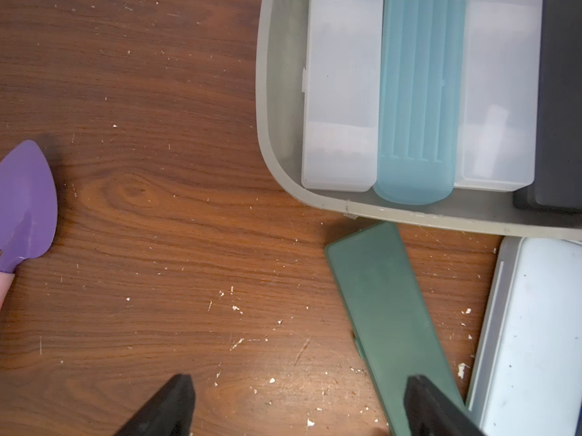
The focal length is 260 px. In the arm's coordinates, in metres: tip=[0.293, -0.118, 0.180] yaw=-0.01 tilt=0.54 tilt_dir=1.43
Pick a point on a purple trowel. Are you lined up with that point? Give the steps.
Purple trowel: pixel (18, 212)
Spot straight below the gripper: (285, 291)
Gap right in the image ~ -0.252 m
Gap up in the image ~ 0.072 m
Image right, in the arm's axes = (cos(yaw), sin(yaw)) = (cos(-0.01), sin(-0.01)) = (1.000, -0.010)
Image up, in the arm's axes = (-sin(yaw), cos(yaw)) = (0.010, 1.000)
Move = gap right * image right + gap up * image up = -0.252 * (1.000, -0.010) + 0.072 * (0.010, 1.000) = (-0.251, 0.075) m
Goal = tip + move = (0.293, -0.118) + (-0.251, 0.075) = (0.042, -0.043) m
Length of the move = sqrt((-0.251)**2 + 0.075**2) = 0.262 m
Lined up (within 0.02 m)? 0.262 >= 0.02, so no
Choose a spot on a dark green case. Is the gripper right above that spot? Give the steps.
Dark green case: pixel (399, 347)
Spot straight below the gripper: (285, 291)
Gap right in the image ~ 0.102 m
Gap up in the image ~ -0.044 m
Image right, in the arm's axes = (cos(yaw), sin(yaw)) = (cos(-0.01), sin(-0.01)) = (1.000, -0.010)
Image up, in the arm's axes = (-sin(yaw), cos(yaw)) = (0.010, 1.000)
Move = gap right * image right + gap up * image up = 0.102 * (1.000, -0.010) + (-0.044) * (0.010, 1.000) = (0.102, -0.045) m
Goal = tip + move = (0.293, -0.118) + (0.102, -0.045) = (0.395, -0.163) m
Length of the move = sqrt(0.102**2 + (-0.045)**2) = 0.111 m
Lined up (within 0.02 m)? 0.111 >= 0.02, so no
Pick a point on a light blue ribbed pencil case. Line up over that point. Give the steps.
Light blue ribbed pencil case: pixel (425, 1)
Spot straight below the gripper: (285, 291)
Gap right in the image ~ 0.133 m
Gap up in the image ~ 0.260 m
Image right, in the arm's axes = (cos(yaw), sin(yaw)) = (cos(-0.01), sin(-0.01)) = (1.000, -0.010)
Image up, in the arm's axes = (-sin(yaw), cos(yaw)) = (0.010, 1.000)
Move = gap right * image right + gap up * image up = 0.133 * (1.000, -0.010) + 0.260 * (0.010, 1.000) = (0.136, 0.259) m
Goal = tip + move = (0.293, -0.118) + (0.136, 0.259) = (0.429, 0.141) m
Length of the move = sqrt(0.136**2 + 0.259**2) = 0.293 m
Lined up to begin with (within 0.02 m)? 0.293 >= 0.02, so no
